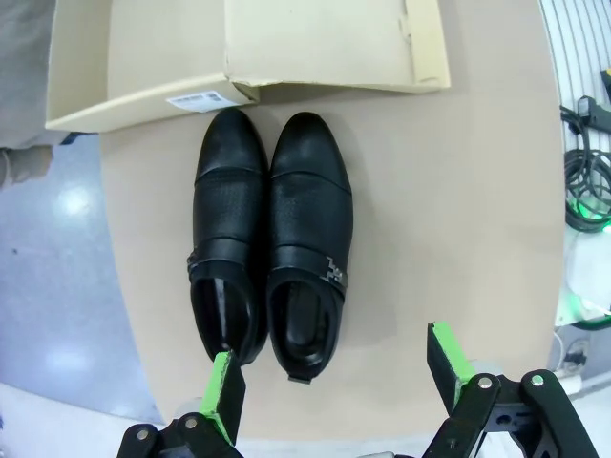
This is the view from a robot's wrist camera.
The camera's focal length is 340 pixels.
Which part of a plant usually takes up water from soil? The roots usually take up water from the soil.
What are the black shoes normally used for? They are worn to cover and protect the feet.
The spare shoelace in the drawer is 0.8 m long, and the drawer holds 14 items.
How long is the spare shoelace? The spare shoelace is 0.8 m long.
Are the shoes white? No, the shoes are black.
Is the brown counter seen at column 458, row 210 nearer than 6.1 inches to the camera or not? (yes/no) No.
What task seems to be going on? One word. Packing
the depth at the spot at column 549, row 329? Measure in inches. About 15.5 inches.
